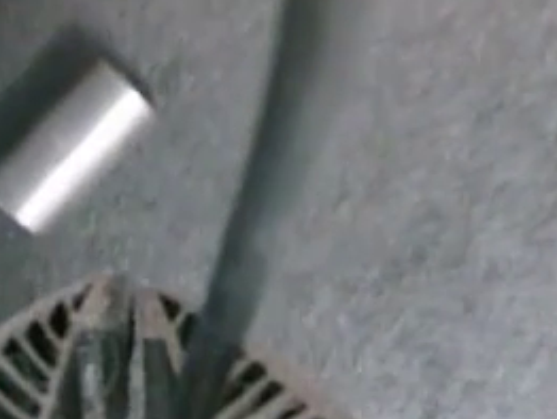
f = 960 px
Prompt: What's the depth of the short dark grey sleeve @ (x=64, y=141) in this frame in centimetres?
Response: 20

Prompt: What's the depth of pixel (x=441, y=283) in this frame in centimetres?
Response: 22

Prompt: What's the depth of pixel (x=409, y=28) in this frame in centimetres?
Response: 21

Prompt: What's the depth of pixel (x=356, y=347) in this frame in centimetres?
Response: 22

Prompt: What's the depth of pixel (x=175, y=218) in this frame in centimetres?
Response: 22

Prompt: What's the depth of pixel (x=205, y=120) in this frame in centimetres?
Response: 21

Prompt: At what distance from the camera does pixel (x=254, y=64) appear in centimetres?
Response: 21

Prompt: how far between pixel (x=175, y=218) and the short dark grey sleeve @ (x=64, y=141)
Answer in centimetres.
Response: 3

